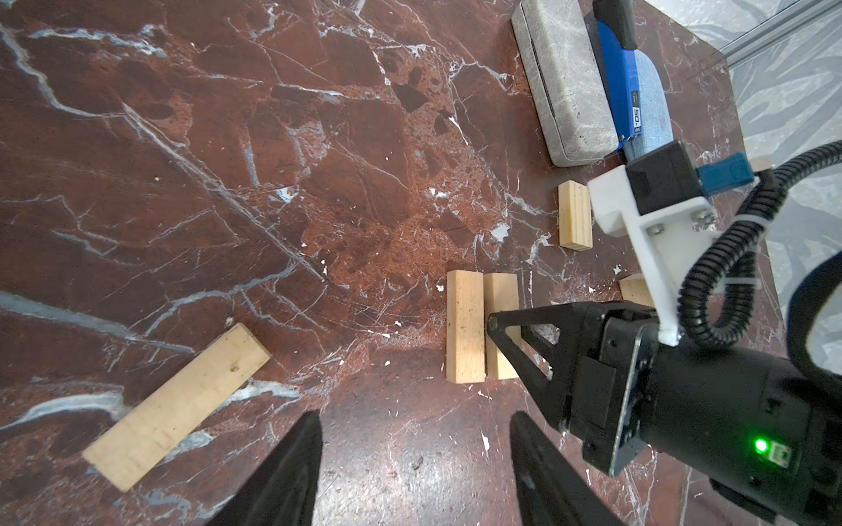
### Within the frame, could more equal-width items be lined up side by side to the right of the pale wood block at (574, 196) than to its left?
No

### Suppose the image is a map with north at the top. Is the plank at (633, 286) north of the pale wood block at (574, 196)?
No

